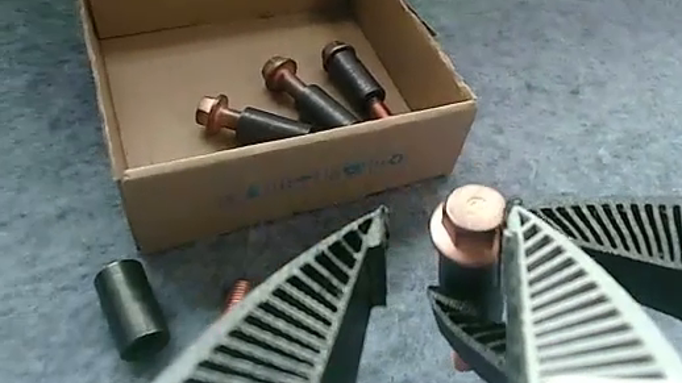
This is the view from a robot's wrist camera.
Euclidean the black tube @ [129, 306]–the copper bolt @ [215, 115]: 99 mm
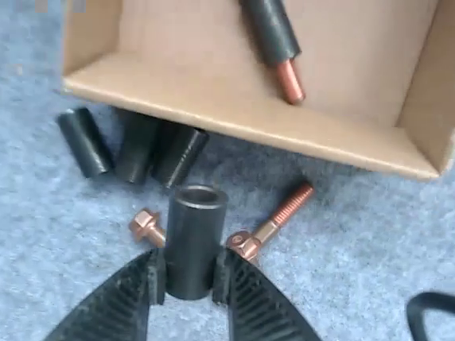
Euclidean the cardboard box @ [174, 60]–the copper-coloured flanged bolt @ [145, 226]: 89 mm
